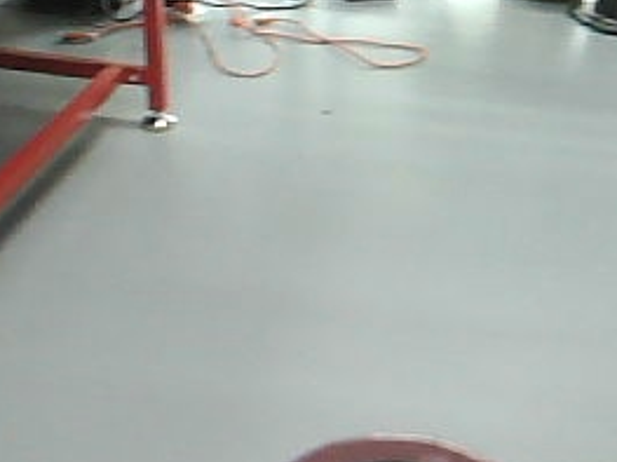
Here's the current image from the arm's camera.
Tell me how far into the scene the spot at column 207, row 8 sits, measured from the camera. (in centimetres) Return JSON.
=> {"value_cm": 380}
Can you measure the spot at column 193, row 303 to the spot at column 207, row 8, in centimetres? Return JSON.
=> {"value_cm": 185}
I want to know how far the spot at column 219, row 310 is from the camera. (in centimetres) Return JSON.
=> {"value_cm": 215}
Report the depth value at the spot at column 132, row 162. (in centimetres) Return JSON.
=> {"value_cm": 272}
